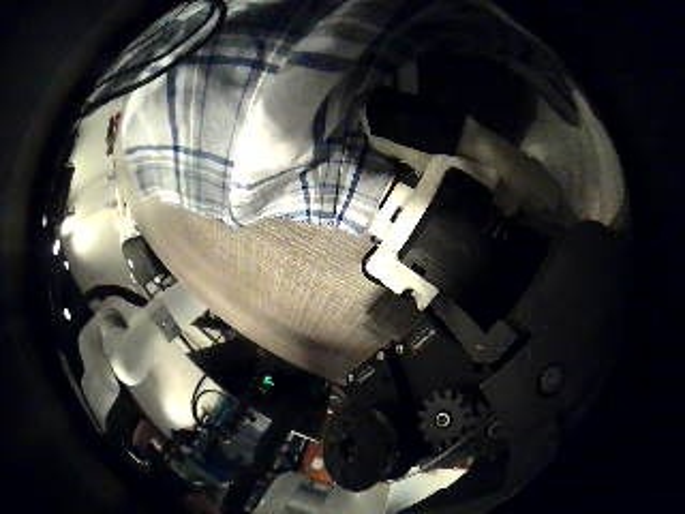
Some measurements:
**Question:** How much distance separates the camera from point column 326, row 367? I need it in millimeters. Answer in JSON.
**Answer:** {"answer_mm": 141}

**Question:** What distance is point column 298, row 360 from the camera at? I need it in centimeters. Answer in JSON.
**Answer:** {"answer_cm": 15.4}

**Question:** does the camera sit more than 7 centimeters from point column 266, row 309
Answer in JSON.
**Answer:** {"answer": true}

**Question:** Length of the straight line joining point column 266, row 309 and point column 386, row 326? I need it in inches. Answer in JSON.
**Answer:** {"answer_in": 3.7}

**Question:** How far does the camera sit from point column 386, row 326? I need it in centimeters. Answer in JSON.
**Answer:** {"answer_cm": 9.0}

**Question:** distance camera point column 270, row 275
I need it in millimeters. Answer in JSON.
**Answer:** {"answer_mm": 100}

